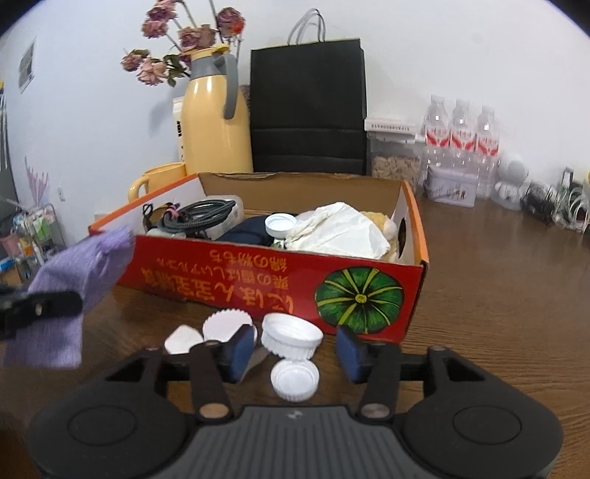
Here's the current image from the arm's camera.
What is the distance between the camera and the spot at pixel (410, 178)?
Approximately 493 mm
What is the distance between the camera and the spot at pixel (214, 458)?
Approximately 40 mm
What is the distance between the camera and the spot at pixel (398, 247)?
Approximately 259 mm
What is the distance between the camera and the spot at pixel (401, 315)?
Approximately 173 mm
What is the distance between the camera and the spot at pixel (216, 253)?
Approximately 191 mm
What is the distance between the camera and the spot at pixel (426, 279)?
Approximately 264 mm
What's the camera depth reading for the spot at pixel (421, 267)?
Approximately 151 mm
